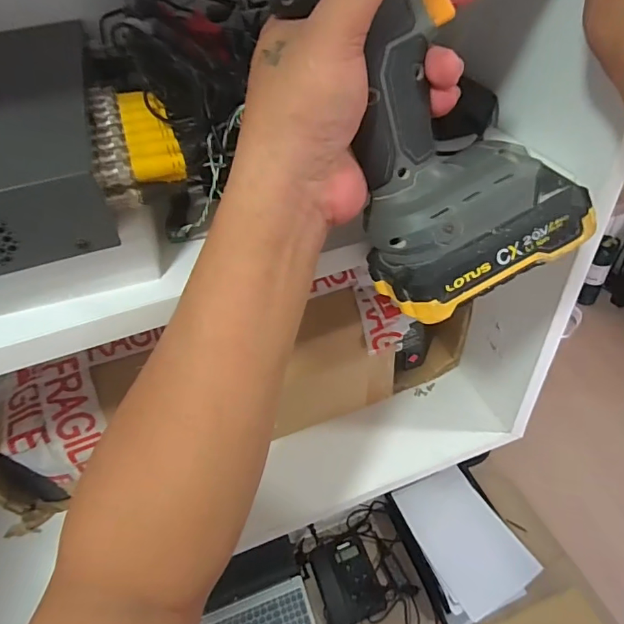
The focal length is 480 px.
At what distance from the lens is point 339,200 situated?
0.240 meters

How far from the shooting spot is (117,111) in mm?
306

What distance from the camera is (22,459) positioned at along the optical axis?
43.0 cm

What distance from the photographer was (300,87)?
202 mm

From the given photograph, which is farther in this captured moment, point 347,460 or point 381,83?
point 347,460

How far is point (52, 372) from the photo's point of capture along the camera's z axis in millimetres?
457

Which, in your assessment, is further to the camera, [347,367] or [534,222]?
[347,367]

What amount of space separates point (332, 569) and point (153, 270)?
1224 mm

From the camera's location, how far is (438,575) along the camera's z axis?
1.207 meters

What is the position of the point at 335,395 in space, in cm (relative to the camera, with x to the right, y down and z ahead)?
(2.7, 9.6, 54.5)

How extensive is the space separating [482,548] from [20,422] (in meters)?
1.172

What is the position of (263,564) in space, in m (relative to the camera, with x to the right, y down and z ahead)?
(-0.133, 0.695, 1.318)

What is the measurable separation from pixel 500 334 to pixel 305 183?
0.340m

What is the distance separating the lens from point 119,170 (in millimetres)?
252

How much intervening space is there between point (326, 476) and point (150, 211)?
33.2 centimetres

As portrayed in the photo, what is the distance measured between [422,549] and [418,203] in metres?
1.243

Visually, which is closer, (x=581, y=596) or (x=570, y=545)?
(x=581, y=596)

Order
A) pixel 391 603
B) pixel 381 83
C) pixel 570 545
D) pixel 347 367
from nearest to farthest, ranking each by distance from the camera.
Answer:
pixel 381 83
pixel 347 367
pixel 391 603
pixel 570 545

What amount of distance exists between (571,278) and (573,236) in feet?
0.476

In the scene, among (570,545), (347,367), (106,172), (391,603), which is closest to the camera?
(106,172)

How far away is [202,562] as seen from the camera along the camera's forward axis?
0.264 m

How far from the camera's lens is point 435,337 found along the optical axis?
0.615 metres

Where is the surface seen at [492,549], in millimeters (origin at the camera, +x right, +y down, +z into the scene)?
(458, 604, 1214)
